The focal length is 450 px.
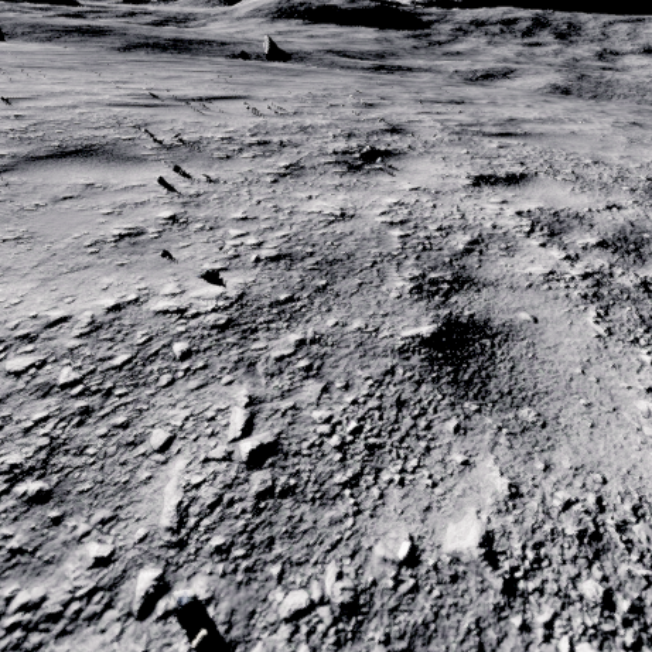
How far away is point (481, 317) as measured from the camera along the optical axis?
1.48 m

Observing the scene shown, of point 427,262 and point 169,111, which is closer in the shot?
point 427,262

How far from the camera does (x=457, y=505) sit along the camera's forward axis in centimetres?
88

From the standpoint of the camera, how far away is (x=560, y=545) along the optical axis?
82 centimetres

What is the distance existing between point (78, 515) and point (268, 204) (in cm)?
188

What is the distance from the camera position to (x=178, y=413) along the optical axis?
106 centimetres

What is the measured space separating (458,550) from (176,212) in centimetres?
197

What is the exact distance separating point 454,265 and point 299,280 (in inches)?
25.9

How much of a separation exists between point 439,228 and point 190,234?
118 cm

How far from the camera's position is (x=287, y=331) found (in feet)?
4.44

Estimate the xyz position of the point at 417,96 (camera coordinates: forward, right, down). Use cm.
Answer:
(937, 192, -478)

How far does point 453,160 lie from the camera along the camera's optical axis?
3688mm

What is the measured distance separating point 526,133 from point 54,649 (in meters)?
6.07

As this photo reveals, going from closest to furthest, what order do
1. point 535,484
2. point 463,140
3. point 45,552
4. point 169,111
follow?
point 45,552 → point 535,484 → point 463,140 → point 169,111

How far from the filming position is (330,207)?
7.98 feet

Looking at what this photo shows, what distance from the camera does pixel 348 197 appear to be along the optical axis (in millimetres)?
2613

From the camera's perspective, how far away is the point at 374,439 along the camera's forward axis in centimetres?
102

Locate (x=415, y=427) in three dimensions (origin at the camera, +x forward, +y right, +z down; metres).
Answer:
(1.05, 0.21, 0.24)

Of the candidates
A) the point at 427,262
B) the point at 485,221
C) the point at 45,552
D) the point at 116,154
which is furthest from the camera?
the point at 116,154

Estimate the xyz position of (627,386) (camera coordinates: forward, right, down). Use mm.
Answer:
(1205, 808, 162)

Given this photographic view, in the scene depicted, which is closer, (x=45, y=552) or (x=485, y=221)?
(x=45, y=552)

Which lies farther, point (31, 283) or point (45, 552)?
point (31, 283)

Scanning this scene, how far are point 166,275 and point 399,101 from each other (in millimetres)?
7840
